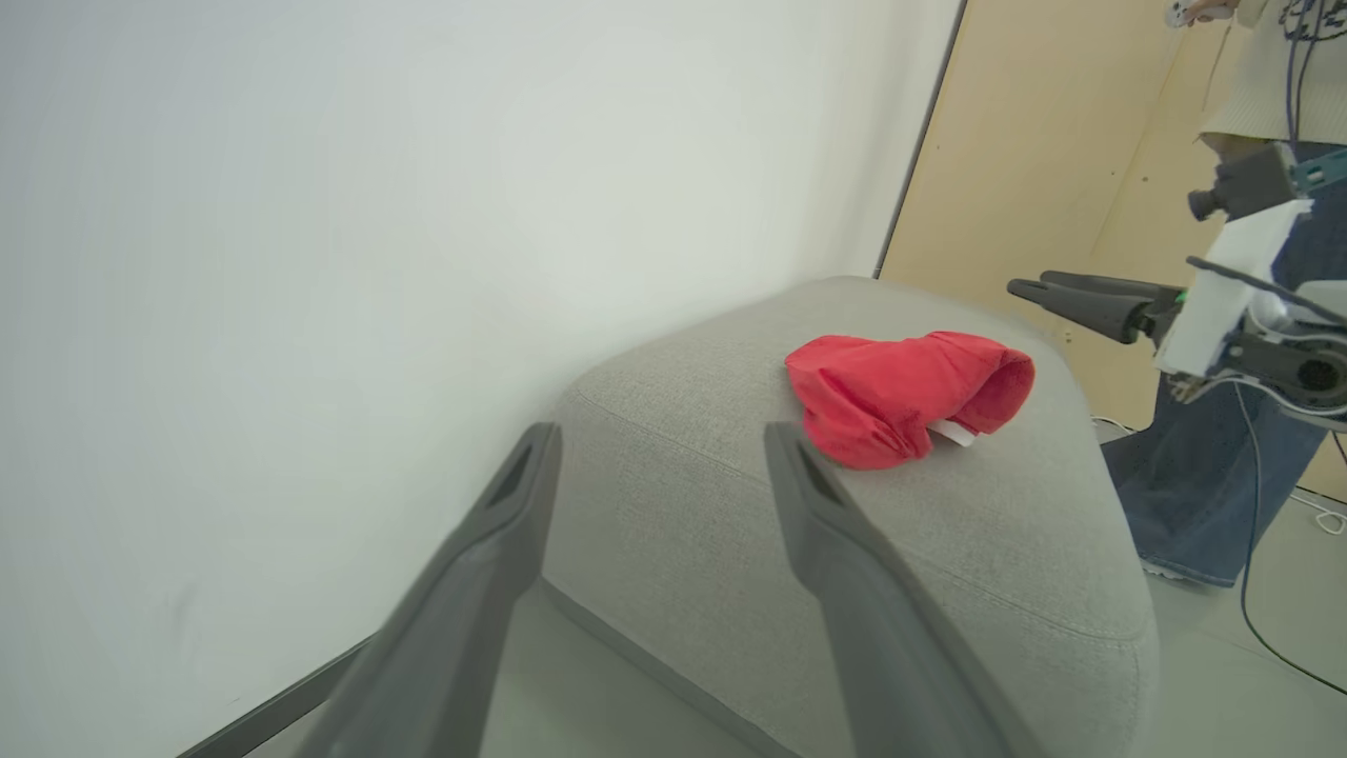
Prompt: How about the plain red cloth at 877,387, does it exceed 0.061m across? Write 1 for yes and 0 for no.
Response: 1

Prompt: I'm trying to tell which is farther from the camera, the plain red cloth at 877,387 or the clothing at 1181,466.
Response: clothing

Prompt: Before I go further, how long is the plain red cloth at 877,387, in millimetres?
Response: 168

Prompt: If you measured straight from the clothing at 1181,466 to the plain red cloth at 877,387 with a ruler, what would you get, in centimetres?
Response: 82.3

